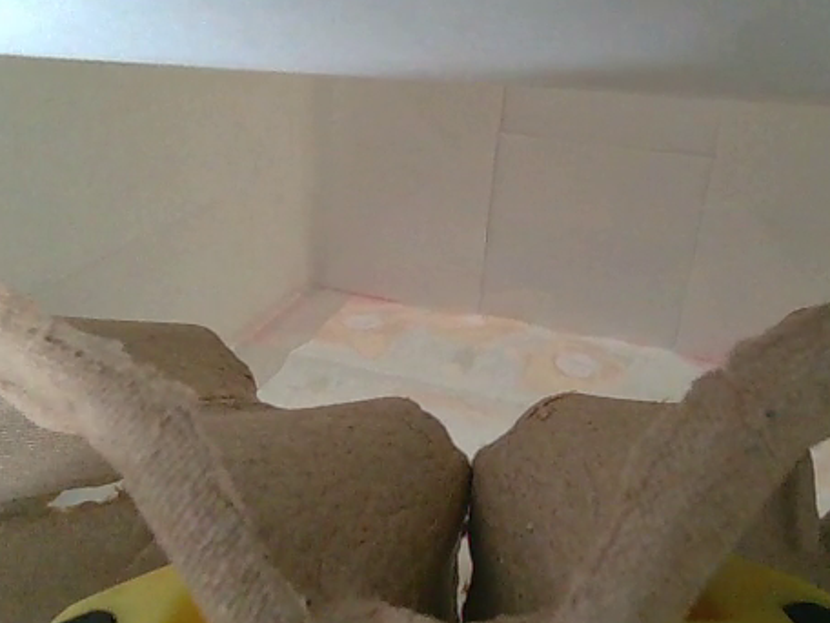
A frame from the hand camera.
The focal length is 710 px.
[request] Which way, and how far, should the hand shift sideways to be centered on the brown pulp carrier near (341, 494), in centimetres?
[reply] Looks like 1.1 centimetres left.
